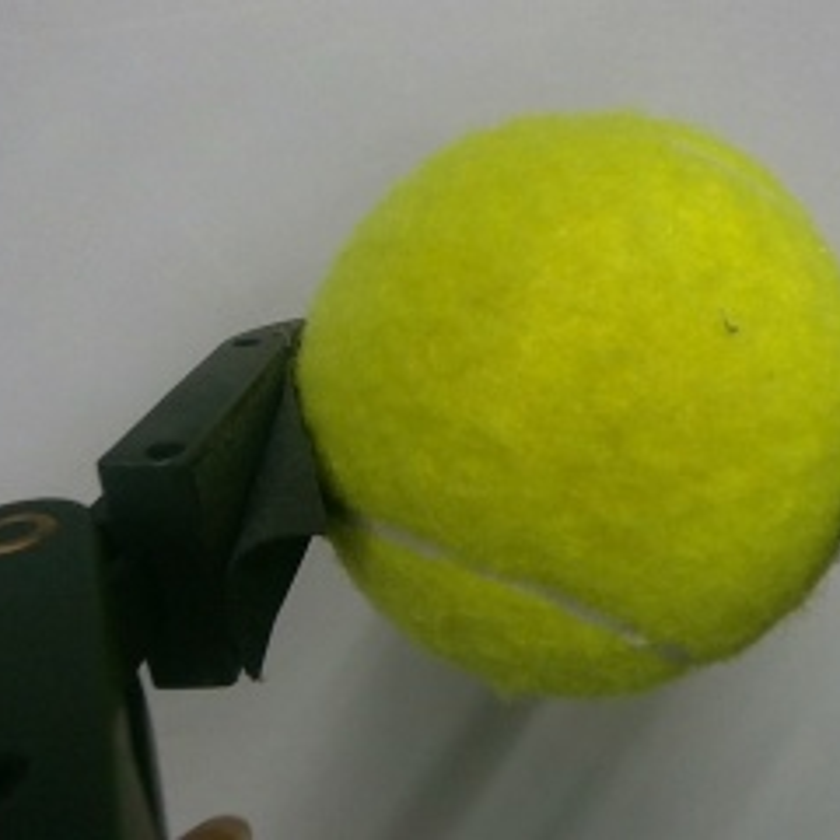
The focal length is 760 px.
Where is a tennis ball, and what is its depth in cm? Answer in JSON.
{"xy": [589, 351], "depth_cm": 7.0}
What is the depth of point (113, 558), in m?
0.073
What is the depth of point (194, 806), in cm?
12.3
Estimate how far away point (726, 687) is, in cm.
13.5
